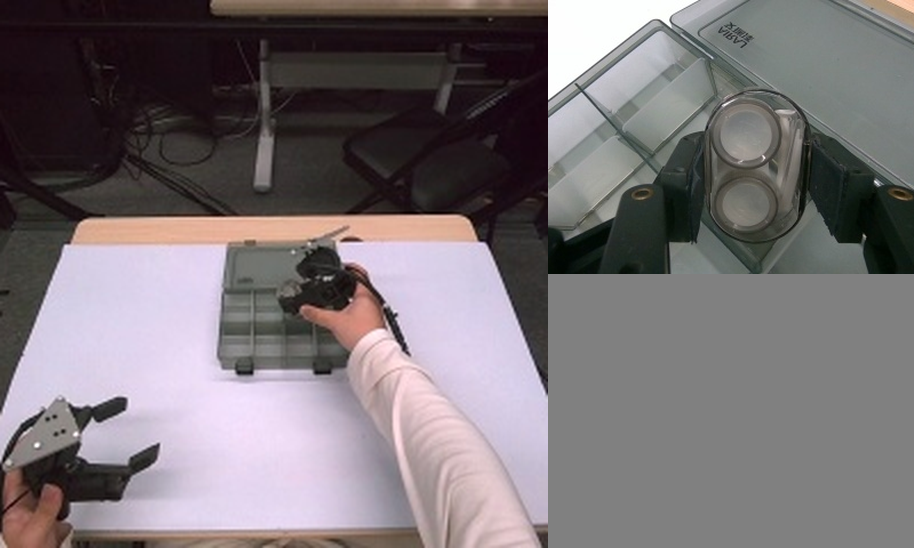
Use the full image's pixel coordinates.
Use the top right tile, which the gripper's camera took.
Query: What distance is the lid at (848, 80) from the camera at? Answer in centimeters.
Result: Roughly 16.7 cm from the viewpoint.
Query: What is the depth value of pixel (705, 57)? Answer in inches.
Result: I'd say 5.7 in.
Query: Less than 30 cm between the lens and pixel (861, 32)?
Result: yes
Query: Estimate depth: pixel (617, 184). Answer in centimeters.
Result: 15.8 cm from the camera.
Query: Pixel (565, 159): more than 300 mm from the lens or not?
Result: no
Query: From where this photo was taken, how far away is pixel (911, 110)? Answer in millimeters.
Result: It's about 155 mm away.
